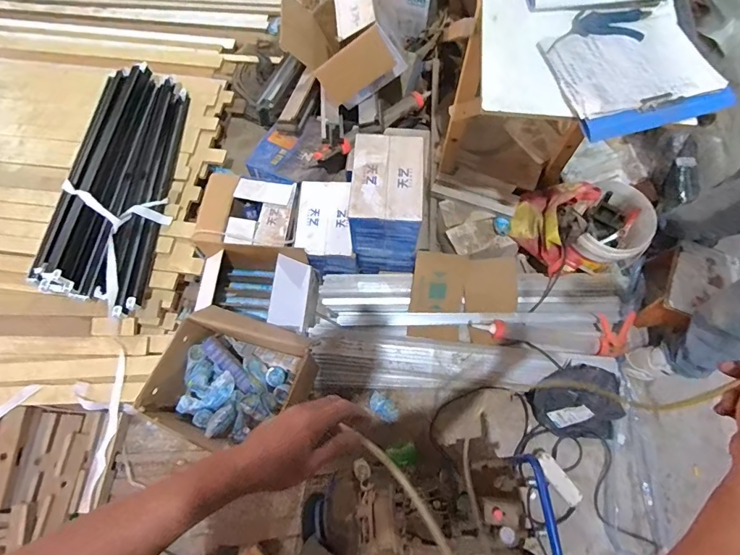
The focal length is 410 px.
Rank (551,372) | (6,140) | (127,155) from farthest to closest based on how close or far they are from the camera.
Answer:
1. (6,140)
2. (127,155)
3. (551,372)

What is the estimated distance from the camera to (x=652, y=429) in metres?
1.43

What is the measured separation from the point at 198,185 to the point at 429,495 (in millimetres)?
1441

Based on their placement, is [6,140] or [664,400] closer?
[664,400]

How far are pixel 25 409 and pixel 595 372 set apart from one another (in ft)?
6.38

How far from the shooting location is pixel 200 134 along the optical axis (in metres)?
1.74

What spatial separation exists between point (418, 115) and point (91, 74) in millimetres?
1492

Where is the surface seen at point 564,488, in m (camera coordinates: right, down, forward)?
(0.641, 0.696, 1.351)

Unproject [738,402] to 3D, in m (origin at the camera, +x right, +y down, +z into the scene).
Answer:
(0.377, 0.128, 0.420)

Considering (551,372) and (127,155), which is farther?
(127,155)

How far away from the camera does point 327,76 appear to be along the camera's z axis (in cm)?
139.8

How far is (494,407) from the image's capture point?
1.44 meters

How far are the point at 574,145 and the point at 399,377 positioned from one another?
38.11 inches

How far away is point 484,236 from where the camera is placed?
1.47m

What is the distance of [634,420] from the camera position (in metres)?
1.48

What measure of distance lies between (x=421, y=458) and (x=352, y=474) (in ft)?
1.15

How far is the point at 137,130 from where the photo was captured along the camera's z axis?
1638mm

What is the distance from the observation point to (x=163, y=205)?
62.62 inches

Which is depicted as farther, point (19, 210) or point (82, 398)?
point (19, 210)

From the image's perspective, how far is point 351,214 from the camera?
1186 millimetres

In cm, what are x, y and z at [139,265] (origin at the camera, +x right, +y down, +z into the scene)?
(-83.6, -4.3, 148.4)

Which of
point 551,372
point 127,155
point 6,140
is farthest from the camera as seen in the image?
point 6,140

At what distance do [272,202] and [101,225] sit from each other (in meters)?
0.63
